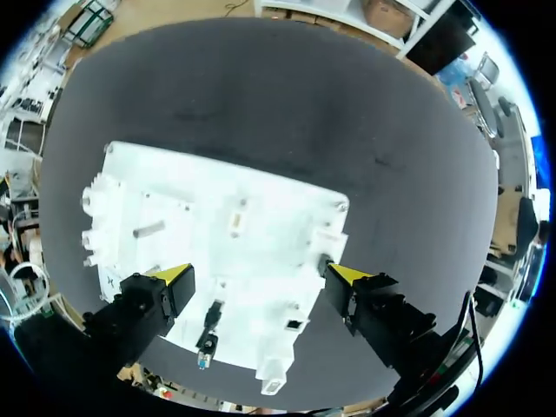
How far is the spot at (264, 333) from me, looking through this camera? -> 6.7 in
How far is the spot at (422, 154) from me, looking through this camera? -> 6.2 in
How far is the spot at (191, 100) from me, looking through this camera? -> 6.5 in
How far is the spot at (237, 95) from me, looking through this camera? -> 6.5 in
How far is the spot at (188, 193) from me, looking through this camera? -> 6.5 in
